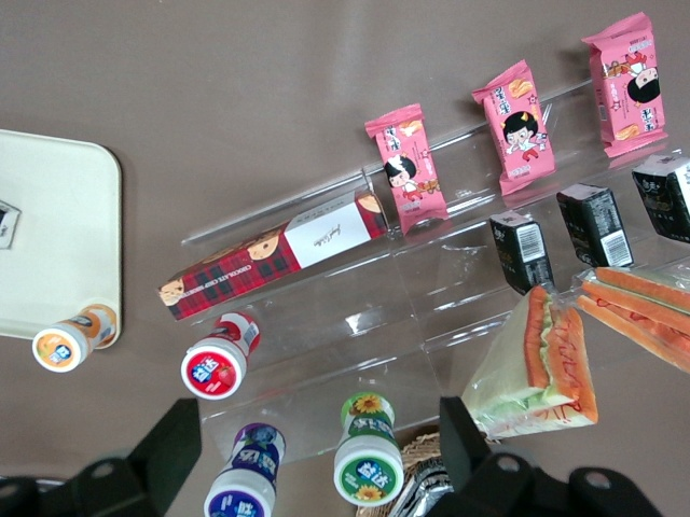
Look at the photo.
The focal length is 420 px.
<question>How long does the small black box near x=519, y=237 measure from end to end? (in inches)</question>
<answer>2.8 inches</answer>
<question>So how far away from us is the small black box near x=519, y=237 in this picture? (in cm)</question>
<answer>35.4 centimeters</answer>
